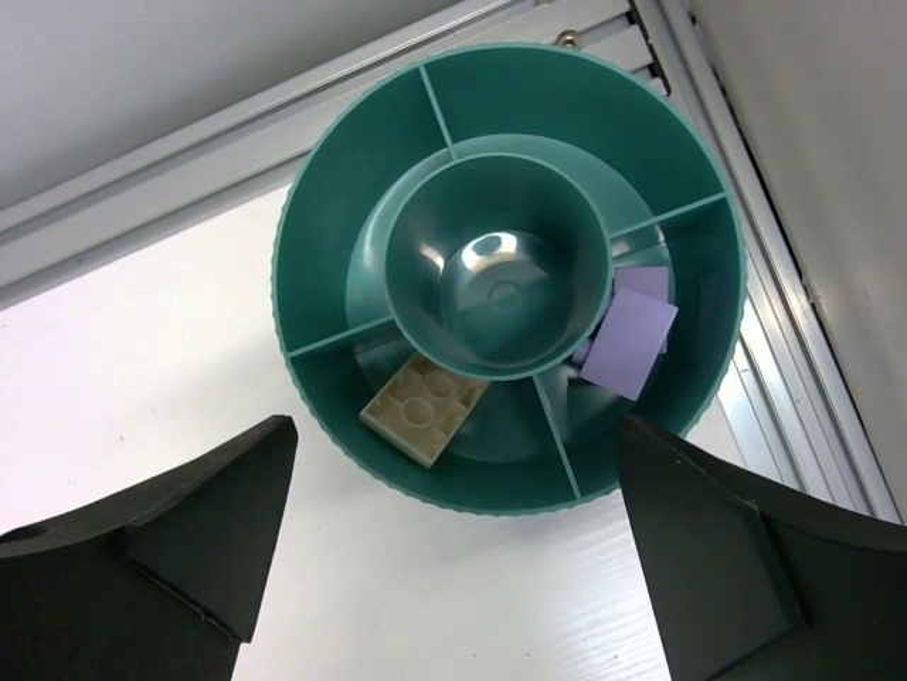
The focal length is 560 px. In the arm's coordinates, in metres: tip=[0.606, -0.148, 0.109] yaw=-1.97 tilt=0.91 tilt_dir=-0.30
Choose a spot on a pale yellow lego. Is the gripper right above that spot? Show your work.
Pale yellow lego: at (427, 409)
Spot straight below the gripper: (475, 411)
Gap right in the image ≈ -0.017 m
Gap up in the image ≈ 0.002 m
Image right, in the arm's axes = (cos(yaw), sin(yaw)) = (cos(-1.97), sin(-1.97)) = (-0.389, -0.921)
Image up, in the arm's axes = (-sin(yaw), cos(yaw)) = (0.921, -0.389)
Move = gap right × image right + gap up × image up = -0.017 × (-0.389, -0.921) + 0.002 × (0.921, -0.389) = (0.008, 0.015) m
Goal = tip + move = (0.606, -0.148) + (0.008, 0.015) = (0.614, -0.133) m
Length of the move = √(0.008² + 0.015²) = 0.017 m
Lined up (within 0.02 m)? 0.017 < 0.02, so yes
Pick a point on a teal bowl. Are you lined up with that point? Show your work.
Teal bowl: at (305, 213)
Spot straight below the gripper: (475, 411)
Gap right in the image ≈ -0.055 m
Gap up in the image ≈ 0.069 m
Image right, in the arm's axes = (cos(yaw), sin(yaw)) = (cos(-1.97), sin(-1.97)) = (-0.389, -0.921)
Image up, in the arm's axes = (-sin(yaw), cos(yaw)) = (0.921, -0.389)
Move = gap right × image right + gap up × image up = -0.055 × (-0.389, -0.921) + 0.069 × (0.921, -0.389) = (0.085, 0.024) m
Goal = tip + move = (0.606, -0.148) + (0.085, 0.024) = (0.691, -0.124) m
Length of the move = √(0.085² + 0.024²) = 0.088 m
Lined up (within 0.02 m)? 0.088 ≥ 0.02, so no
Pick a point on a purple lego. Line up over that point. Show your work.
Purple lego: at (631, 342)
Spot straight below the gripper: (475, 411)
Gap right in the image ≈ 0.054 m
Gap up in the image ≈ 0.025 m
Image right, in the arm's axes = (cos(yaw), sin(yaw)) = (cos(-1.97), sin(-1.97)) = (-0.389, -0.921)
Image up, in the arm's axes = (-sin(yaw), cos(yaw)) = (0.921, -0.389)
Move = gap right × image right + gap up × image up = 0.054 × (-0.389, -0.921) + 0.025 × (0.921, -0.389) = (0.002, -0.059) m
Goal = tip + move = (0.606, -0.148) + (0.002, -0.059) = (0.608, -0.207) m
Length of the move = √(0.002² + (-0.059)²) = 0.059 m
Already lined up (within 0.02 m)? 0.059 ≥ 0.02, so no
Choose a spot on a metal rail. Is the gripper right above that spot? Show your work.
Metal rail: at (172, 158)
Spot straight below the gripper: (475, 411)
Gap right in the image ≈ -0.175 m
Gap up in the image ≈ 0.135 m
Image right, in the arm's axes = (cos(yaw), sin(yaw)) = (cos(-1.97), sin(-1.97)) = (-0.389, -0.921)
Image up, in the arm's axes = (-sin(yaw), cos(yaw)) = (0.921, -0.389)
Move = gap right × image right + gap up × image up = -0.175 × (-0.389, -0.921) + 0.135 × (0.921, -0.389) = (0.192, 0.109) m
Goal = tip + move = (0.606, -0.148) + (0.192, 0.109) = (0.798, -0.039) m
Length of the move = √(0.192² + 0.109²) = 0.221 m
Lined up (within 0.02 m)? 0.221 ≥ 0.02, so no
